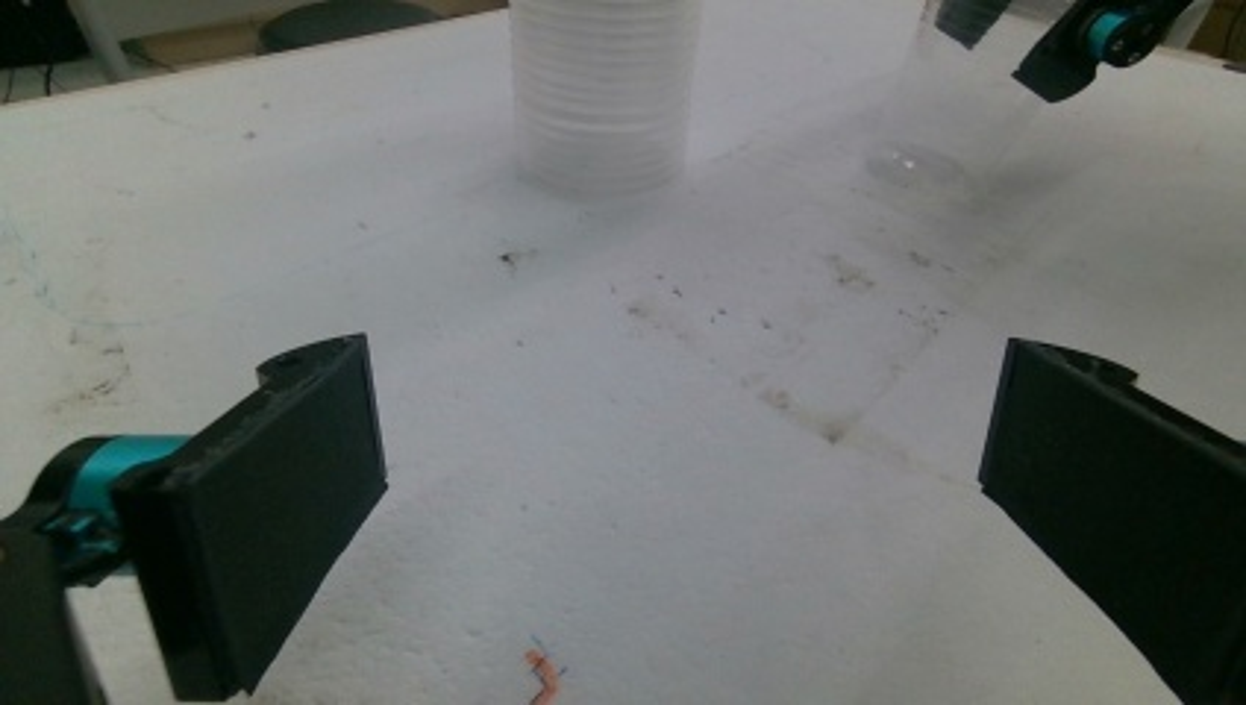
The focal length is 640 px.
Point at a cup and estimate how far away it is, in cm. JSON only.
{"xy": [603, 51], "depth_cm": 21.5}
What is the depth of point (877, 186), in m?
0.272
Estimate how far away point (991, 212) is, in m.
0.260
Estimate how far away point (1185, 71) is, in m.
0.425
